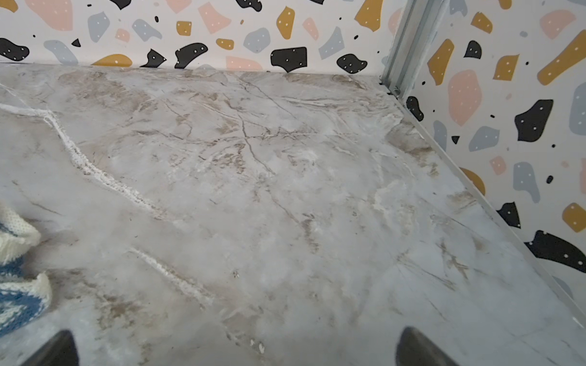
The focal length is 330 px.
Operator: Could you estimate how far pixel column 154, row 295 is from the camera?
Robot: About 19.8 cm from the camera.
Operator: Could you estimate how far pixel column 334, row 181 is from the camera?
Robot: About 31.0 cm from the camera.
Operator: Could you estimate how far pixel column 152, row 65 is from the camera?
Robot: About 44.5 cm from the camera.
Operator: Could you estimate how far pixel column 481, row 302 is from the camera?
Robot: About 25.0 cm from the camera.
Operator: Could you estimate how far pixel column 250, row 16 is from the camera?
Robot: About 43.8 cm from the camera.
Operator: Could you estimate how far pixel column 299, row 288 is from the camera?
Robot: About 22.5 cm from the camera.
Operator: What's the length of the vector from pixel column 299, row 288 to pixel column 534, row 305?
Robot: Looks like 16.0 cm.
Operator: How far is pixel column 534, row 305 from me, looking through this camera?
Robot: Estimated at 25.7 cm.
